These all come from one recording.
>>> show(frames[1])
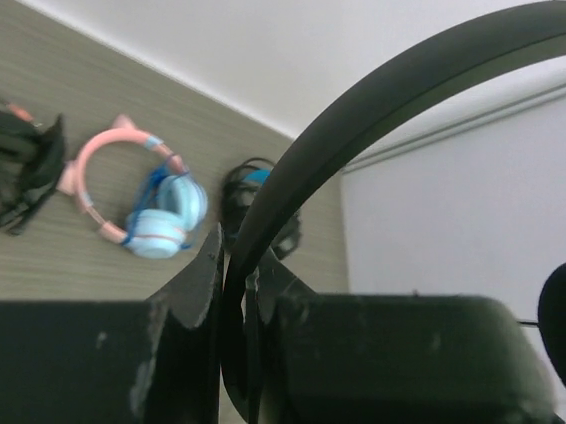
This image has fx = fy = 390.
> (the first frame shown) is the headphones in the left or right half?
left
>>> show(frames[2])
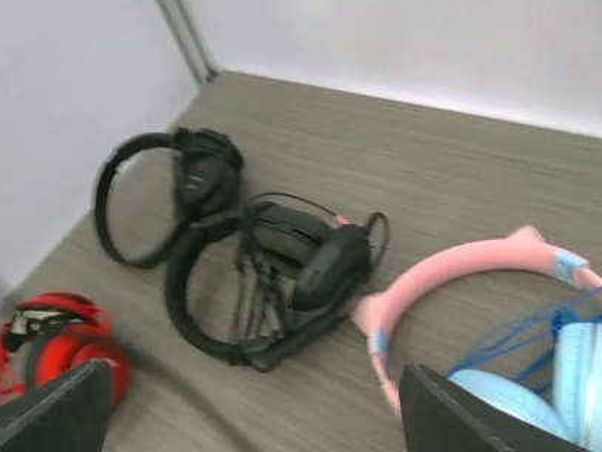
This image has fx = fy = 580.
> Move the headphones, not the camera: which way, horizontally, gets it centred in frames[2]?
right
